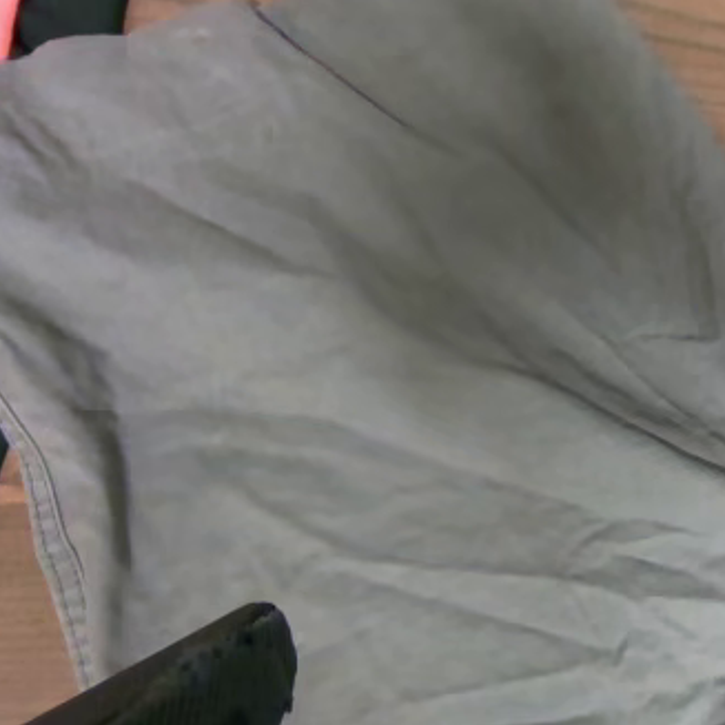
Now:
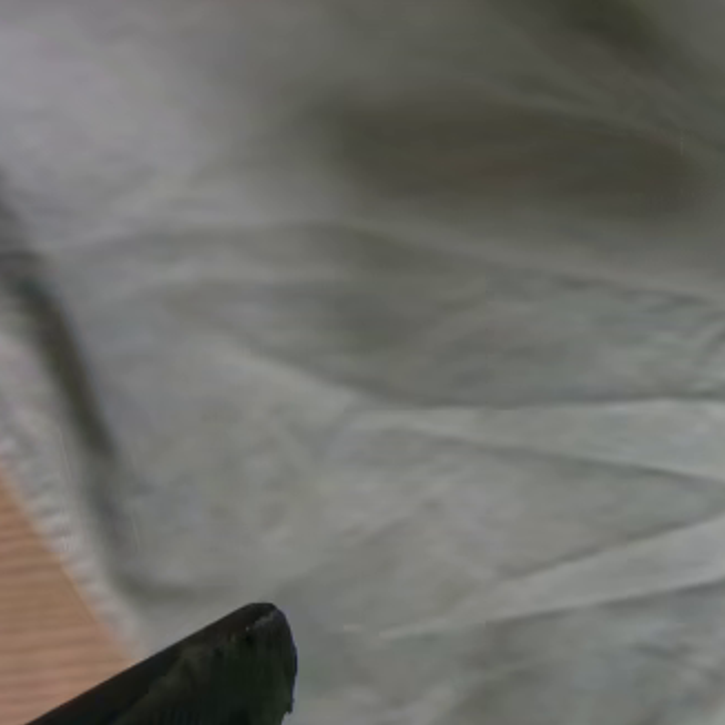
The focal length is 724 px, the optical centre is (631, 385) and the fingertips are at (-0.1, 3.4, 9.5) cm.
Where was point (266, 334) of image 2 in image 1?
[267, 491]
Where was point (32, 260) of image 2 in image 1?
[114, 418]
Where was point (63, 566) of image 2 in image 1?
[70, 648]
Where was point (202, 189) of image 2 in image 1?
[245, 387]
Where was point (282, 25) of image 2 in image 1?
[328, 291]
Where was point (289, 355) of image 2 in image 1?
[280, 509]
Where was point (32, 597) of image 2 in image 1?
[45, 671]
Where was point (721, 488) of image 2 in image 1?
[576, 648]
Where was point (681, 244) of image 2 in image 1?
[571, 469]
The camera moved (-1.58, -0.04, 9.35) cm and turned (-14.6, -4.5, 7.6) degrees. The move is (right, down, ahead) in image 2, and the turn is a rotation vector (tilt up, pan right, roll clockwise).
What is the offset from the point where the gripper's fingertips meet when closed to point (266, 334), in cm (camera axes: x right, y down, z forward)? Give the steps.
Same point in image 1: (267, 491)
Lens distortion: small
Without the rotation = (267, 491) rotated by (14.6, 4.5, -7.6) degrees = (344, 347)
Shift in x = 344 - 266 = 78 px
Pixels from centre = 344 - 631 = -287 px
Depth = (focal length × move right - pixels from centre × move ahead) / shift = (724 × (-1.58) - (-287) × 9.35) / 78 = (-1143.92 - (-2683.45)) / 78 = 1539.53 / 78 = 19.7 cm
Right of the camera = (x - centre x) × depth / focal length = (266 - 631) × 19.7 / 724 = -9.9 cm
Down from the camera = (y - centre y) × depth / focal length = (334 - 385) × 19.7 / 724 = -1.4 cm
Offset = (right, down, depth) - fingertips = (-9.9, -1.4, 19.7) - (-0.1, 3.4, 9.5) = (-9.8, -4.8, 10.2) cm
Between the fingers? no
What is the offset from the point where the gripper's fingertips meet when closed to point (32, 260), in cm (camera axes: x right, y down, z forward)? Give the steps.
Same point in image 1: (114, 418)
Lens distortion: small
Without the rotation = (114, 418) rotated by (14.6, 4.5, -7.6) degrees = (188, 297)
Shift in x = 188 - 32 = 156 px
Pixels from centre = 188 - 631 = -443 px
Depth = (focal length × move right - pixels from centre × move ahead) / shift = (724 × (-1.58) - (-443) × 9.35) / 156 = (-1143.92 - (-4142.05)) / 156 = 2998.13 / 156 = 19.2 cm
Right of the camera ≈ -16.2 cm
Down from the camera ≈ -3.4 cm
Offset = (right, down, depth) - fingertips = (-16.2, -3.4, 19.2) - (-0.1, 3.4, 9.5) = (-16.1, -6.8, 9.7) cm
Between the fingers? no
